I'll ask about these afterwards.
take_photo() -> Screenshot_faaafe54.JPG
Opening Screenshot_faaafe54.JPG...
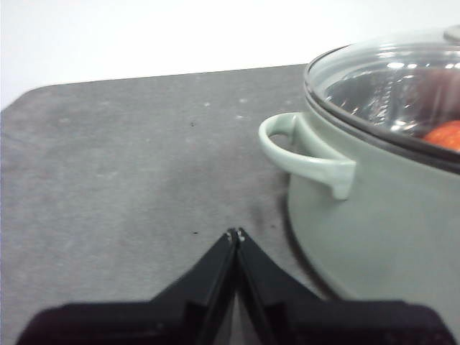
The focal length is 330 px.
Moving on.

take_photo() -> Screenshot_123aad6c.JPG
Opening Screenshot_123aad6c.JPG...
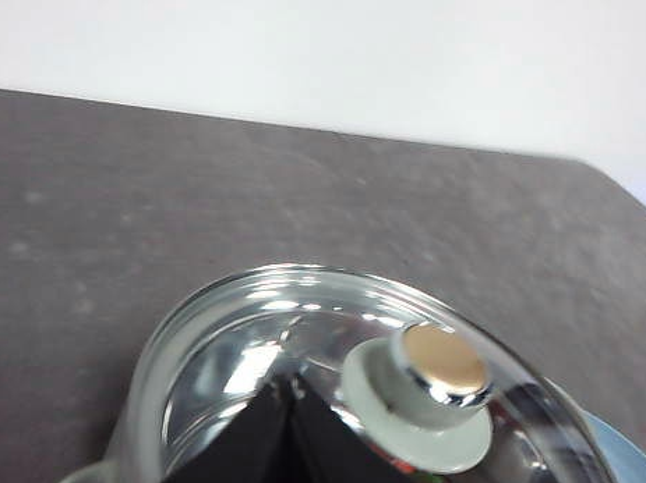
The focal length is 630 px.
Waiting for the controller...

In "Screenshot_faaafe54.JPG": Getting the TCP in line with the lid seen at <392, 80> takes 14.1cm to the right and 4.7cm up.
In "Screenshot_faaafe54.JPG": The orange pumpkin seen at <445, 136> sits 18.2cm from the gripper's fingertips.
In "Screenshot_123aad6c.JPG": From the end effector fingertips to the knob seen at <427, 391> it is 12.7cm.
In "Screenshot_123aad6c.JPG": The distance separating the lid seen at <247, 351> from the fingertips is 21.3cm.
